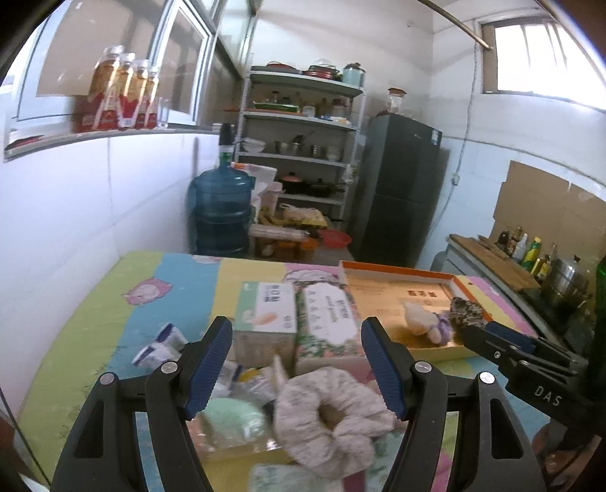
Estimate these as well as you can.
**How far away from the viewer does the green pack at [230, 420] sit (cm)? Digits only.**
15

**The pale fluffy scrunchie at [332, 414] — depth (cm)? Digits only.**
18

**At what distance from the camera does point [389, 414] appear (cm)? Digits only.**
16

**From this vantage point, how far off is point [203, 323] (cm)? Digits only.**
30

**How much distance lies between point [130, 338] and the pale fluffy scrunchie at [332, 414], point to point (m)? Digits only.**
0.27

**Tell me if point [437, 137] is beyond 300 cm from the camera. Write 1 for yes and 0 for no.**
0

